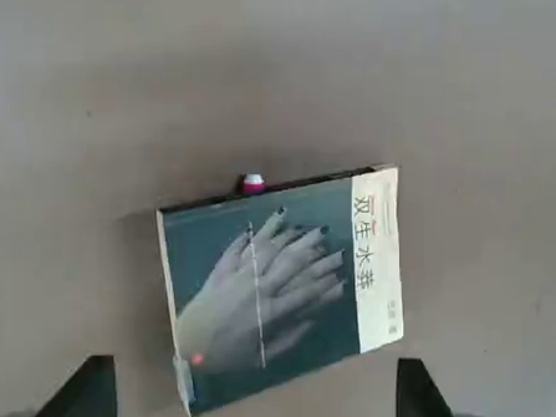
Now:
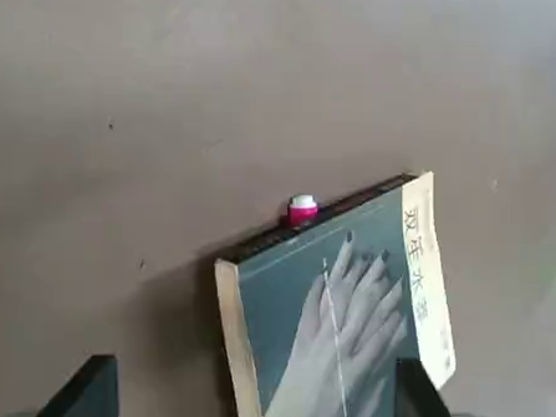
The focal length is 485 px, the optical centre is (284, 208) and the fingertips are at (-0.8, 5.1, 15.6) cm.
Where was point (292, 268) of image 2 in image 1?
[216, 224]
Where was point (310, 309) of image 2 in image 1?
[230, 255]
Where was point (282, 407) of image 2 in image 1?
[195, 315]
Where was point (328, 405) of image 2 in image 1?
[243, 325]
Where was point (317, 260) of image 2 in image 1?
[243, 222]
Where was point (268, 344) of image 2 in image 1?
[184, 271]
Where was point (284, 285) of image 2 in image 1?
[205, 235]
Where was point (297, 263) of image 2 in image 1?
[221, 221]
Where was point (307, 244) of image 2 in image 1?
[234, 209]
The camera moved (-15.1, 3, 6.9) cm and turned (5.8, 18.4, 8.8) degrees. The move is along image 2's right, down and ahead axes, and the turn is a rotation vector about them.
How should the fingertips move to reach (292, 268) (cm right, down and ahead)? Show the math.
In image 1: (216, 224)
Lens distortion: small
Without the rotation = (216, 224) rotated by (-5.8, -18.4, -8.8) degrees = (50, 302)
Parallax in x = 50 - 292 = -242 px
Pixels from centre = 50 - 284 = -234 px
Depth = (focal length * move right - pixels from centre * move ahead) / parallax = (485 * (-15.1) - (-234) * 6.9) / (-242) = (-7323.5 - (-1614.6)) / (-242) = -5708.9 / (-242) = 23.6 cm
Right of the camera = (x - centre x) * depth / focal length = (292 - 284) * 23.6 / 485 = 0.4 cm
Down from the camera = (y - centre y) * depth / focal length = (268 - 208) * 23.6 / 485 = 2.9 cm
Offset = (right, down, depth) - fingertips = (0.4, 2.9, 23.6) - (-0.8, 5.1, 15.6) = (1.2, -2.2, 8.0) cm
Would the fingertips close on that exact spot? no
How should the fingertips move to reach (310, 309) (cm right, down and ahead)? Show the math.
In image 1: (230, 255)
Lens distortion: small
Without the rotation = (230, 255) rotated by (-5.8, -18.4, -8.8) degrees = (72, 334)
Parallax in x = 72 - 310 = -238 px
Pixels from centre = 72 - 284 = -212 px
Depth = (focal length * move right - pixels from centre * move ahead) / parallax = (485 * (-15.1) - (-212) * 6.9) / (-238) = (-7323.5 - (-1462.8)) / (-238) = -5860.7 / (-238) = 24.6 cm
Right of the camera = (x - centre x) * depth / focal length = (310 - 284) * 24.6 / 485 = 1.3 cm
Down from the camera = (y - centre y) * depth / focal length = (309 - 208) * 24.6 / 485 = 5.1 cm
Offset = (right, down, depth) - fingertips = (1.3, 5.1, 24.6) - (-0.8, 5.1, 15.6) = (2.1, 0.0, 9.0) cm
Would the fingertips close on that exact spot? no
